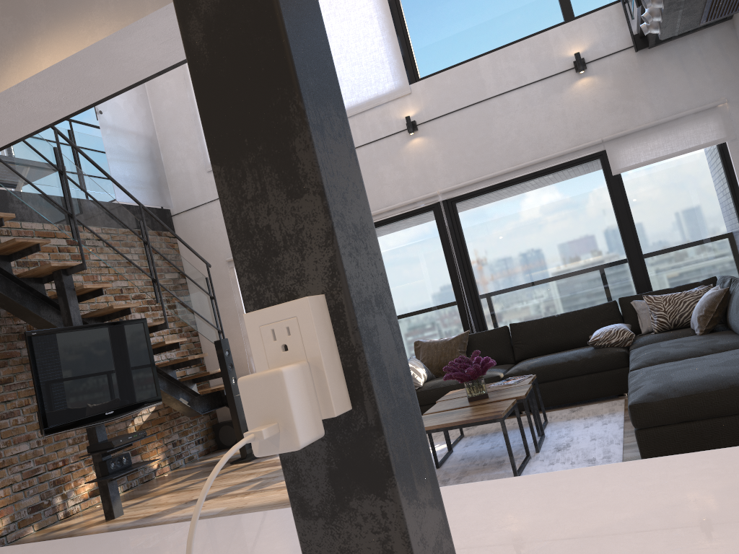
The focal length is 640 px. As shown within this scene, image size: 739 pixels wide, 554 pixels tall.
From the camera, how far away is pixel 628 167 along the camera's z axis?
584 cm

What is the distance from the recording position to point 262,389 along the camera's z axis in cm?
46

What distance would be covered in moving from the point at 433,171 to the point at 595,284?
1.95 m

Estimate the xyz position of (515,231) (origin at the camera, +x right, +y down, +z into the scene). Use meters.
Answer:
(1.45, -0.55, 6.34)

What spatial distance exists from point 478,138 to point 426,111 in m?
0.62

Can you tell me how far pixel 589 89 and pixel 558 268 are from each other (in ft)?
5.57

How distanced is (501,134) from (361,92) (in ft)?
5.20

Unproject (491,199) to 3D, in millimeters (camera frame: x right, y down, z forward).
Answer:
(1228, -878, 6423)

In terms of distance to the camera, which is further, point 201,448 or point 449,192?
point 201,448

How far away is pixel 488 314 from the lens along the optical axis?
6472 mm

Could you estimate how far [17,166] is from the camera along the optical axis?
476 cm

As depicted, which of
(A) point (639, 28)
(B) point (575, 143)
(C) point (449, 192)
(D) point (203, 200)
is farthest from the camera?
(D) point (203, 200)

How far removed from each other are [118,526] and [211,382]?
3063mm

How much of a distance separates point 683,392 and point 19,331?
5167mm

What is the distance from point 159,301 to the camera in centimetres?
578

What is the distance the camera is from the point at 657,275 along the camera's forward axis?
5.87 meters

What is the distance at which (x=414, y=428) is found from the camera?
0.57 metres

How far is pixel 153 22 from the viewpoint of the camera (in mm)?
2311

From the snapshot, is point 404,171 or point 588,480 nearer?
point 588,480

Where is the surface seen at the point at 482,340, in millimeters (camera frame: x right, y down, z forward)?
(1047, 494, 5931)

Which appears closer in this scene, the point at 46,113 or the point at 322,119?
the point at 322,119

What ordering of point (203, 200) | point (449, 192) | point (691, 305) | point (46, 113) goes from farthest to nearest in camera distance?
point (203, 200)
point (449, 192)
point (691, 305)
point (46, 113)

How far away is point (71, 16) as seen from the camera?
2386mm
